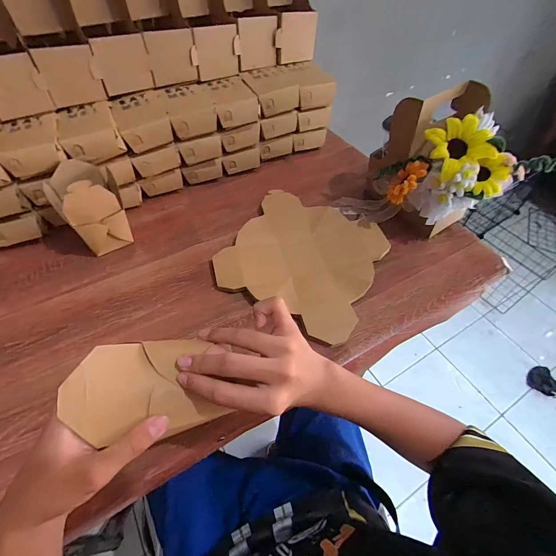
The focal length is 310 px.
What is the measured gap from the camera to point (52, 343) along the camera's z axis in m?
0.46

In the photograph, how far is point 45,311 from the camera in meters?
0.49

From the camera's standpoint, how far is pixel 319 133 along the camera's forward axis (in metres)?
0.75

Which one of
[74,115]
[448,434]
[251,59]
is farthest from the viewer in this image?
[251,59]

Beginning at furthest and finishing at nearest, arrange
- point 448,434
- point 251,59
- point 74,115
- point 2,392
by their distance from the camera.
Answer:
point 251,59 > point 74,115 > point 2,392 > point 448,434

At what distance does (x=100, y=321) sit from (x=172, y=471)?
0.25 m

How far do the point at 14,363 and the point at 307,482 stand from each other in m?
0.49

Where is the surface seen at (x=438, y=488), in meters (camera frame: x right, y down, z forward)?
(0.164, 0.216, 0.316)

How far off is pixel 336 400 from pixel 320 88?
2.114 ft

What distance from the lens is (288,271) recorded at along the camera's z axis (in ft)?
1.73

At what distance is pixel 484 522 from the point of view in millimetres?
277

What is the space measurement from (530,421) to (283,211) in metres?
1.21

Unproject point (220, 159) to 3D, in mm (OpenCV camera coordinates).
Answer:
(-126, -258, 673)

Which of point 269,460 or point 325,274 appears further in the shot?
point 269,460

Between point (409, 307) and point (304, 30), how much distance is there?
0.66 metres

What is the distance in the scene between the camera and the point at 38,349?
456 mm

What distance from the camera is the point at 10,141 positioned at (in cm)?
51.4

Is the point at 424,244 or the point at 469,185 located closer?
the point at 469,185

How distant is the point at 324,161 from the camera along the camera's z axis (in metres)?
0.75

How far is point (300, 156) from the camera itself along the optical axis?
783mm

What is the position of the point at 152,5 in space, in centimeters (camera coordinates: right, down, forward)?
(-23.8, -51.9, 58.8)

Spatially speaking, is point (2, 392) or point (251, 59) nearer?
point (2, 392)

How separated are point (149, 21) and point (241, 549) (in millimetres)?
916
